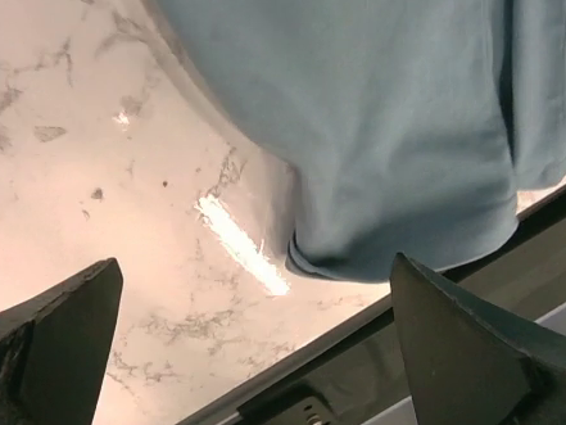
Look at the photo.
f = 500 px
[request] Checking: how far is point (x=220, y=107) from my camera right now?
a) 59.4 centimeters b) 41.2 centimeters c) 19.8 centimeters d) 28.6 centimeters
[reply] c
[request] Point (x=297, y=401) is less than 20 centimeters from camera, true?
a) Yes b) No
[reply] b
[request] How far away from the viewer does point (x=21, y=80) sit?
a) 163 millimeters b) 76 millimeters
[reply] a
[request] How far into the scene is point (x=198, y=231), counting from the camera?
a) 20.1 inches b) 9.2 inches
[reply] b
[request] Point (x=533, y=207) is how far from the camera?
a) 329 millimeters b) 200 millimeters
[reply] a
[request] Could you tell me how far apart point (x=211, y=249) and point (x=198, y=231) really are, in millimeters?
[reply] 15 millimeters
